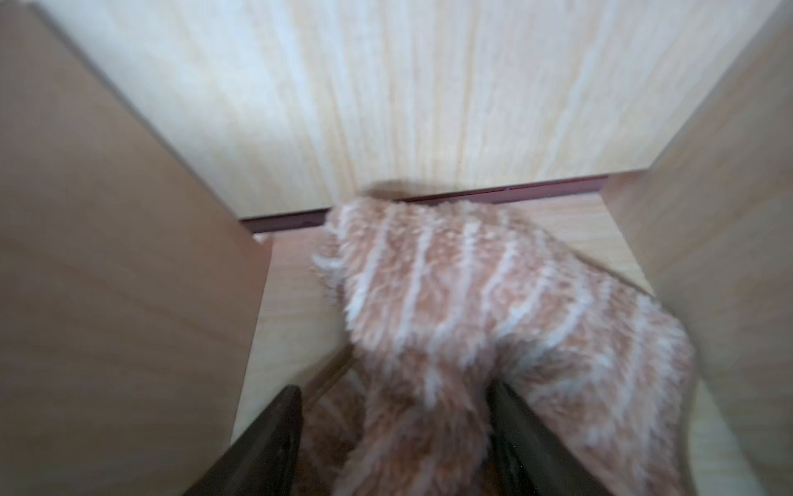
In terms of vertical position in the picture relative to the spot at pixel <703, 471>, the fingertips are further up.
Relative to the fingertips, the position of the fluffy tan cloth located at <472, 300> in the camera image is higher.
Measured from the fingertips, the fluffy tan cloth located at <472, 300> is 4 centimetres away.
